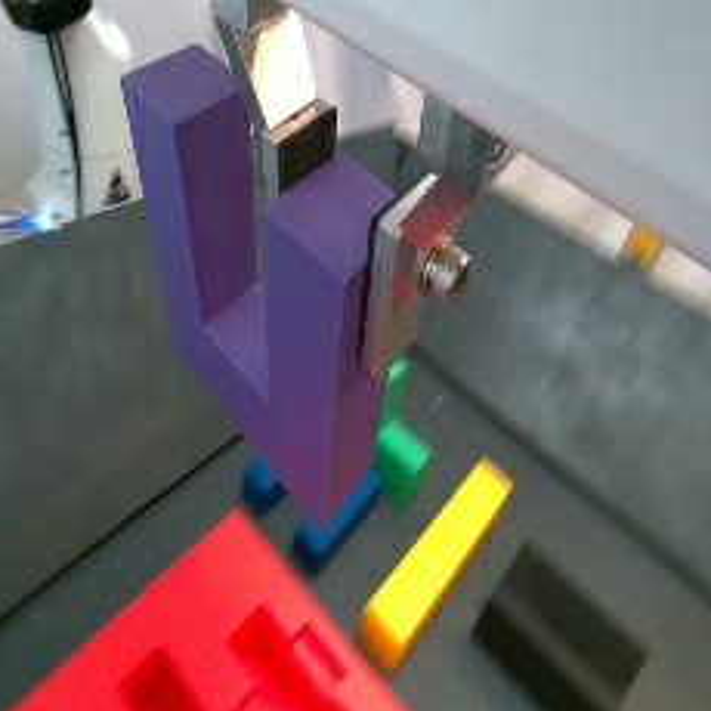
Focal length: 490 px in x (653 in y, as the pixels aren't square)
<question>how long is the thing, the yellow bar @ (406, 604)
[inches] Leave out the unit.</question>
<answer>8.1</answer>
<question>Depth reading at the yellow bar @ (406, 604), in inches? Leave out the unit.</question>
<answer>15.9</answer>
